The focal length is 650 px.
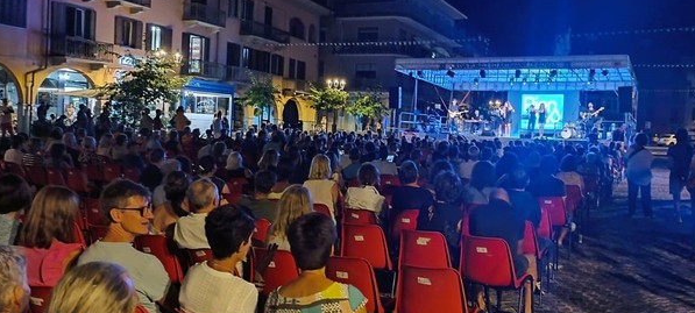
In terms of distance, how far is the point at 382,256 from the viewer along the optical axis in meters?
5.72

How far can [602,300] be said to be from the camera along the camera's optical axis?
6355mm

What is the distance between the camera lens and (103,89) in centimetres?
2159

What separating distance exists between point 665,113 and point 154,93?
53.9 meters

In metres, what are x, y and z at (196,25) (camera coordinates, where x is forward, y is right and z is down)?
(31.66, -7.36, -6.40)

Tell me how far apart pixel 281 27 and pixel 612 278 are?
34.1m

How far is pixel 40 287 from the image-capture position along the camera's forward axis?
10.8ft

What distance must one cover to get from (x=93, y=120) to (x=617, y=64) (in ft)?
55.6

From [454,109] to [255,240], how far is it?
23971 millimetres

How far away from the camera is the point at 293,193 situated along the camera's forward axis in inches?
190

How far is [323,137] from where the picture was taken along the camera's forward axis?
1717cm

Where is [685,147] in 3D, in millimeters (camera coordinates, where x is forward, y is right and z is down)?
(10660, 5520, -153)

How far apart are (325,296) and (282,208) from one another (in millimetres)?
1956

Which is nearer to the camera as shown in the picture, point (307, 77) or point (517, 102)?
point (517, 102)

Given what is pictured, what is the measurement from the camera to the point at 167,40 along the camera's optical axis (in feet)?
98.3

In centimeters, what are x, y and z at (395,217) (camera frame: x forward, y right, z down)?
(666, 49, 62)

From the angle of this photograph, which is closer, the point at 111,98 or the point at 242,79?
the point at 111,98

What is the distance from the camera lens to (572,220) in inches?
342

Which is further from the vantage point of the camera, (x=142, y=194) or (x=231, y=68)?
(x=231, y=68)

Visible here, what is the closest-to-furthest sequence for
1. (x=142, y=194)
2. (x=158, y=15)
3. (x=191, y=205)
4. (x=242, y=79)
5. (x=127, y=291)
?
1. (x=127, y=291)
2. (x=142, y=194)
3. (x=191, y=205)
4. (x=158, y=15)
5. (x=242, y=79)

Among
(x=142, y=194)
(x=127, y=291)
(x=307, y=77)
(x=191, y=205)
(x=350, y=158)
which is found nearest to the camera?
(x=127, y=291)

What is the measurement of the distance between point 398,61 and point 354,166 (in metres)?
15.4

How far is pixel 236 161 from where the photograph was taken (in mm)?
8812
